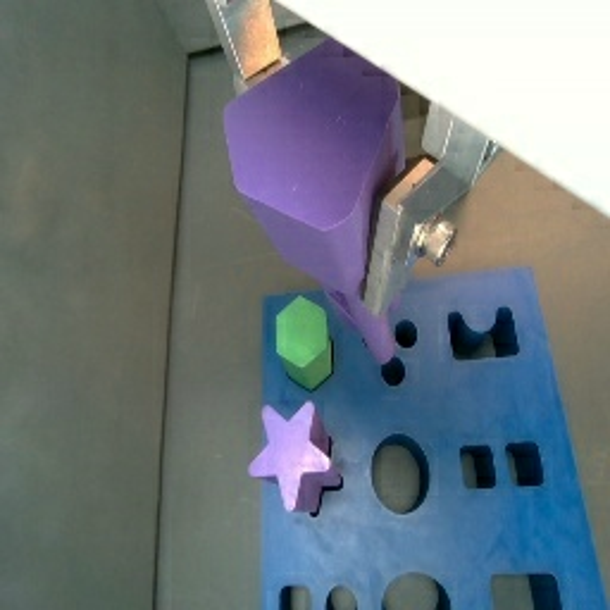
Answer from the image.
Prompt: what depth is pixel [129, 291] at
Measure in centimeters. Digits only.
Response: 37.5

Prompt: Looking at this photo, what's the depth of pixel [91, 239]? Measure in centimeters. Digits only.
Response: 36.2

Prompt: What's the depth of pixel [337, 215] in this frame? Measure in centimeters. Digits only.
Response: 11.3

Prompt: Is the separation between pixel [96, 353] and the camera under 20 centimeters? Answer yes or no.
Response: no

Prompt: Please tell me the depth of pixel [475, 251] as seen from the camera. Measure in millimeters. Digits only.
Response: 371

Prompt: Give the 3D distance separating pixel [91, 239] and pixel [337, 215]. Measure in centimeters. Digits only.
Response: 33.0

